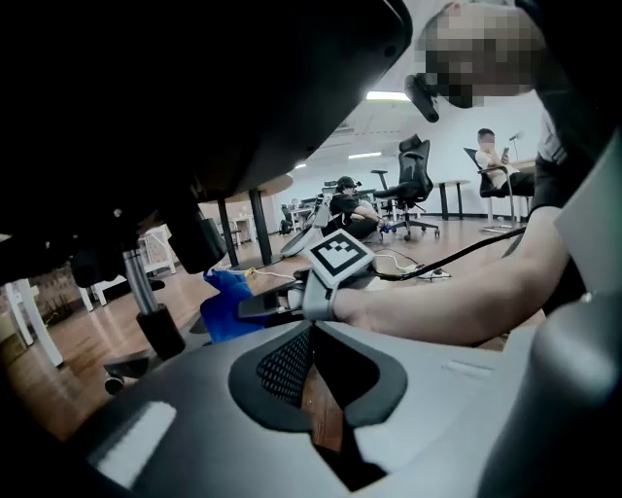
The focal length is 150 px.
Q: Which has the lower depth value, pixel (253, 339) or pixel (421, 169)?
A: pixel (253, 339)
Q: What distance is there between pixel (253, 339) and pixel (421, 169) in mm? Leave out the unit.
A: 1798
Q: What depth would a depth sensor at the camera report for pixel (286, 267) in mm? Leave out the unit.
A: 1072
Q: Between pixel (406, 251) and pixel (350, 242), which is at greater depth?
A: pixel (406, 251)
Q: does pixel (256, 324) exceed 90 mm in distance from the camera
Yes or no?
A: yes
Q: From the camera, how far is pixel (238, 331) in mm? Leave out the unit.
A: 163
